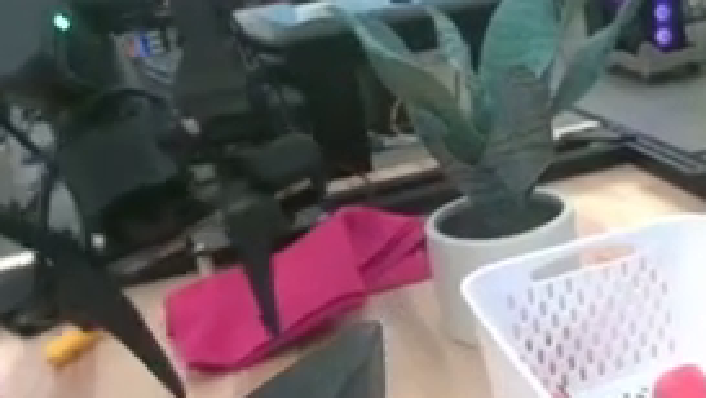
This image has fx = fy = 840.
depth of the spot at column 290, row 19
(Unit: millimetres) Roughly 1216 mm from the viewpoint.
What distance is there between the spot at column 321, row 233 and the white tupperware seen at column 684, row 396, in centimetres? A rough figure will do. Best guess: 34 cm.
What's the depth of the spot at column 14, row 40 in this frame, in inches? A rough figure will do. Estimated at 16 in.
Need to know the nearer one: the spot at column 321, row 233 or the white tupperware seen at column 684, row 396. The white tupperware seen at column 684, row 396, it seems.
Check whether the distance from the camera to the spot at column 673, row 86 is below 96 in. no
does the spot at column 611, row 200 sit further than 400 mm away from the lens yes
